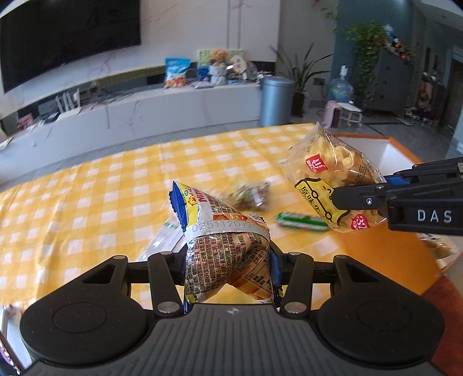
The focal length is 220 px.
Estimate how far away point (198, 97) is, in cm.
142.9
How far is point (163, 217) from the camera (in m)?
0.337
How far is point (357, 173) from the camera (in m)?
0.140
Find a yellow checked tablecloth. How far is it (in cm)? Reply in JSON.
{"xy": [87, 202], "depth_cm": 35.3}
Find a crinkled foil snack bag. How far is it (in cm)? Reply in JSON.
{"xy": [229, 254], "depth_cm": 10.3}
